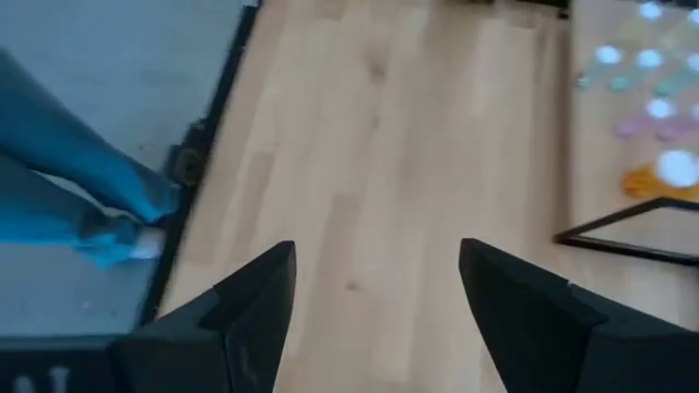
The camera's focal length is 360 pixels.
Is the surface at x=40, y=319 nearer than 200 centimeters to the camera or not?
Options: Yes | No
Yes
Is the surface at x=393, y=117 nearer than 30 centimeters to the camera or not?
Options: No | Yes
No
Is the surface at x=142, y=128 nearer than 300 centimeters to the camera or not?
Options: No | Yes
Yes
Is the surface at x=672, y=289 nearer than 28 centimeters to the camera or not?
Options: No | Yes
No
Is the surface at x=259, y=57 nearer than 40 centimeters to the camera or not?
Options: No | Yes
No
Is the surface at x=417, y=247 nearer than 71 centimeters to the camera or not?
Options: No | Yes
Yes
